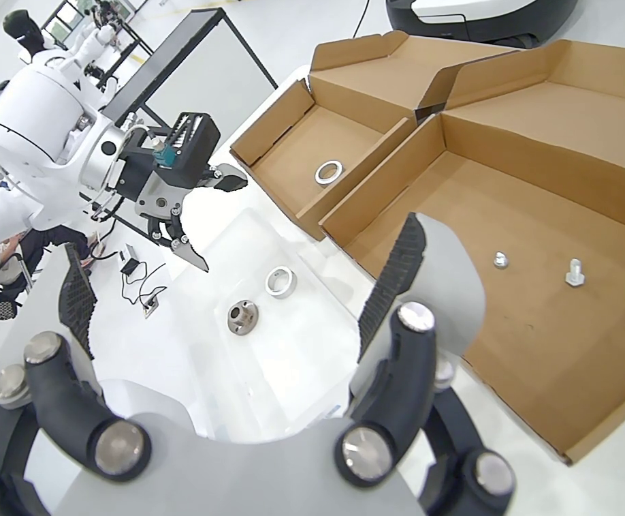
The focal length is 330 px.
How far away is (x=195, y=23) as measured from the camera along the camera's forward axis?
861 millimetres

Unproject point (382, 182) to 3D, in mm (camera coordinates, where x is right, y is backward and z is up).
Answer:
(91, -462, 102)

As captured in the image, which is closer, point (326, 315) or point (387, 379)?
point (387, 379)

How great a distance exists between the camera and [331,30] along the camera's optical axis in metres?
2.330

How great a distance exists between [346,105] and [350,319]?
397mm

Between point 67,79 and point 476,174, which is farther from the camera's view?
point 476,174

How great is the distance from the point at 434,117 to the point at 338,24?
2.421m

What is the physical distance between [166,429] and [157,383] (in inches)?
70.92

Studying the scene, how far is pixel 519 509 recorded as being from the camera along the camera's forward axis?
0.963ft

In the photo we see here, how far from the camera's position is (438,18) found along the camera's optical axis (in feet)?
4.347

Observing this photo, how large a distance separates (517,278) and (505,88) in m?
0.278

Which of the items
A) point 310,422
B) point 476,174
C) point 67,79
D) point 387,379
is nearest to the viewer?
point 387,379

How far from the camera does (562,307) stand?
1.126 feet

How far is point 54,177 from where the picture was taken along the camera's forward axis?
286 mm

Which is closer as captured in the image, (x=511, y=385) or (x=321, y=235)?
(x=511, y=385)

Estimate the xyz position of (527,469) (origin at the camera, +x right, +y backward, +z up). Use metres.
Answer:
(0.177, -0.304, -0.175)

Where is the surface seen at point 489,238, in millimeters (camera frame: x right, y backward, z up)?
(198, -407, 22)

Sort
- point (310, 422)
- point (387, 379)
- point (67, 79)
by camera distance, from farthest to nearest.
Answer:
1. point (310, 422)
2. point (67, 79)
3. point (387, 379)

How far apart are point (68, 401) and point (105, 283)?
9.257ft

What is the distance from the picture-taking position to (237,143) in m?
0.671

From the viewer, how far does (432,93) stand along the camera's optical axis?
455mm

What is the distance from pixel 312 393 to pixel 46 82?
17.81 inches

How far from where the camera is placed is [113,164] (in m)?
0.295
